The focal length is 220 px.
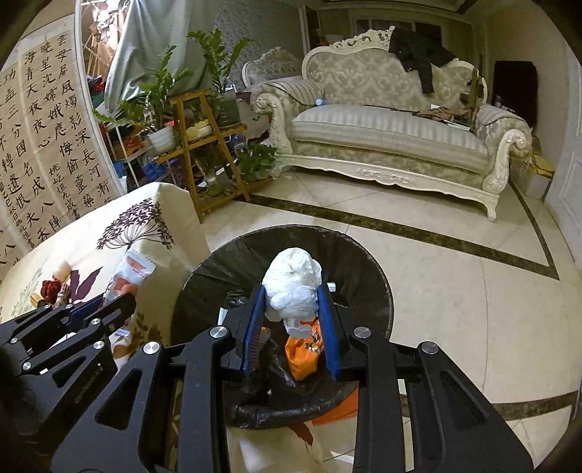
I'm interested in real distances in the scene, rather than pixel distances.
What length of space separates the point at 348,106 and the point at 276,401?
5.387 feet

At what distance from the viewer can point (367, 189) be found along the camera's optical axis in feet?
4.554

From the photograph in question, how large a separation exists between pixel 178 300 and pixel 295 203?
1151 mm

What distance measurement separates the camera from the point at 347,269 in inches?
12.55

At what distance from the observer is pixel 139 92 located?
0.858m

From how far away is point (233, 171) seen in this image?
1.281 metres

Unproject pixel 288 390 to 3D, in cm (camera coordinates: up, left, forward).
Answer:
(-17.5, 0.4, 20.8)

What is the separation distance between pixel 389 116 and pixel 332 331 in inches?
54.75

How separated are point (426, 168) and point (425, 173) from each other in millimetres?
36

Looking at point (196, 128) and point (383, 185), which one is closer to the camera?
point (196, 128)

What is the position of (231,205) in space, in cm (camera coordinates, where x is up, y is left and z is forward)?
(19.3, 39.3, 142.5)

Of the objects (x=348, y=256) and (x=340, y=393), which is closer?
(x=340, y=393)

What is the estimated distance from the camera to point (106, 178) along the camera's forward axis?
79.9cm

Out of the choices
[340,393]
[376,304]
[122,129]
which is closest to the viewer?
[340,393]

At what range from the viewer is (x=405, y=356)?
6.5 cm

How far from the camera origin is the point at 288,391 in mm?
205

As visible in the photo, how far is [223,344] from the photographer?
0.071 meters

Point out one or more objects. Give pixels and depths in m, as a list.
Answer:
- crumpled white tissue wad (293, 287): 0.112 m
- wrapper (132, 276): 0.140 m
- bin (374, 287): 0.258 m
